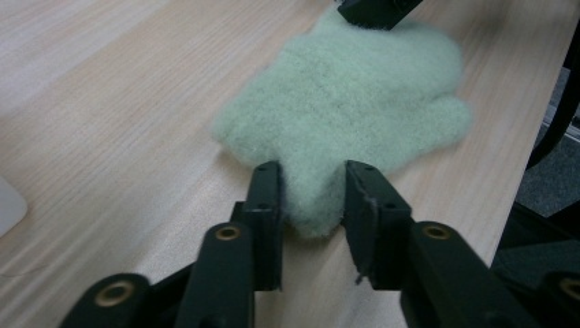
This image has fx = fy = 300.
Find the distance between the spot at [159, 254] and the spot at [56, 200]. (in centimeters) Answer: 4.4
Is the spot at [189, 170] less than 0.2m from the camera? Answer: yes
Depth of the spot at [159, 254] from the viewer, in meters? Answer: 0.103
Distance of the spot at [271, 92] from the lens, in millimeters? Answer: 99
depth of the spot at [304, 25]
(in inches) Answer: 6.2
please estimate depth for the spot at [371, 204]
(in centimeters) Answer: 7.2
